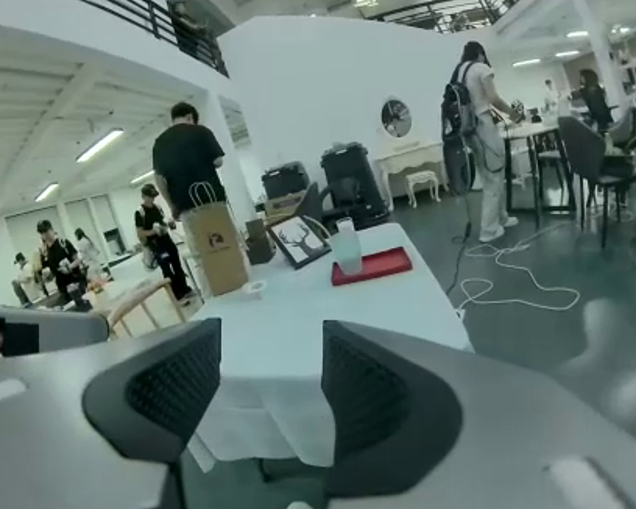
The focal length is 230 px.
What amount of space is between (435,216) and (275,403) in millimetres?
2632

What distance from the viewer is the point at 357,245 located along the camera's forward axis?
598 mm

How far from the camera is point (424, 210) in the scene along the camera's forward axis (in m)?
2.791

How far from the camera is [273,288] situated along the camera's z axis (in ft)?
2.201

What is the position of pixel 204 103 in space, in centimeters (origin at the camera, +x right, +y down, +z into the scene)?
(-144.5, -195.5, 244.3)

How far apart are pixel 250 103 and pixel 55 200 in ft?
16.063

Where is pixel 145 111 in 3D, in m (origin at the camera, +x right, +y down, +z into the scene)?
(-2.489, -2.035, 2.453)

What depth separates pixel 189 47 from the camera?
7.346ft

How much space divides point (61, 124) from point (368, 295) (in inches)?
149.40

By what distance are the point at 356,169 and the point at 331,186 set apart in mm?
349

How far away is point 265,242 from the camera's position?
87.8 centimetres

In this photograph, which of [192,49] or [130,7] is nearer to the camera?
[130,7]

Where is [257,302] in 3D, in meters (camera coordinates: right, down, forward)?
(-0.155, 0.129, 0.613)

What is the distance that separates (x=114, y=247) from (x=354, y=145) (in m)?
5.456

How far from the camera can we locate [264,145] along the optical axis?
321.0cm

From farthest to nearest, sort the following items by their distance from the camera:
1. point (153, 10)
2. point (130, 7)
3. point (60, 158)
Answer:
point (60, 158), point (153, 10), point (130, 7)

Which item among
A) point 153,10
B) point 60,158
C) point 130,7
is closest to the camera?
point 130,7

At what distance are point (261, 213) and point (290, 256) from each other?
2739mm

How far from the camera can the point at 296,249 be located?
778 mm

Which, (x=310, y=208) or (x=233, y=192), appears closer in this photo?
(x=310, y=208)

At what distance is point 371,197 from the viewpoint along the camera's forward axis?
269.9cm

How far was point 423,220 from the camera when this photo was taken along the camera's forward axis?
2.516 metres

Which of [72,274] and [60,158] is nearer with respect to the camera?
[72,274]
